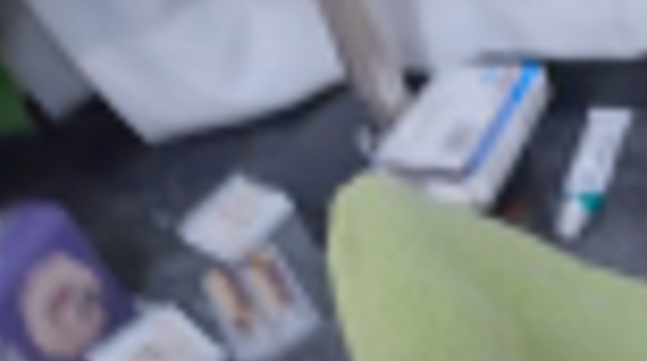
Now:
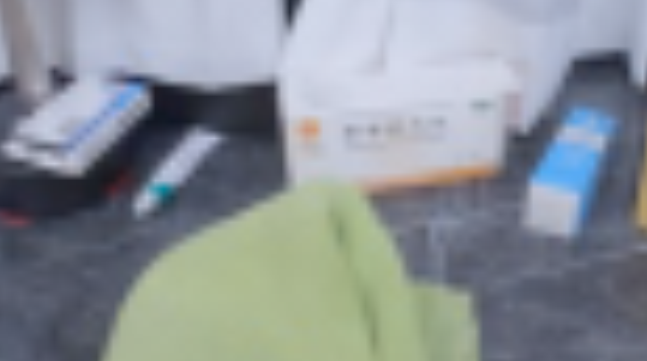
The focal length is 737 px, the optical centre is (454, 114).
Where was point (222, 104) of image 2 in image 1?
[637, 73]
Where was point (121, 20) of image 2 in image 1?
out of view
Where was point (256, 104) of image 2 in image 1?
out of view
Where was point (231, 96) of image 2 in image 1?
out of view
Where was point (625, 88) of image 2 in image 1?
out of view
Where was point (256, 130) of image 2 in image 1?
out of view
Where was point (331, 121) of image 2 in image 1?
out of view
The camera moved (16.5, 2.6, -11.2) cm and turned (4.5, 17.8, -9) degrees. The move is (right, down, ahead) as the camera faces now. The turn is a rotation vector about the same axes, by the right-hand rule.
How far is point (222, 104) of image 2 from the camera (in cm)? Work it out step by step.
In image 1: (637, 73)
Lens distortion: too large to triangulate
Depth ≈ 60.7 cm
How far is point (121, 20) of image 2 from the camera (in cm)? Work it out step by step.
In image 1: out of view, so can't triangulate
Depth ≈ 57.8 cm
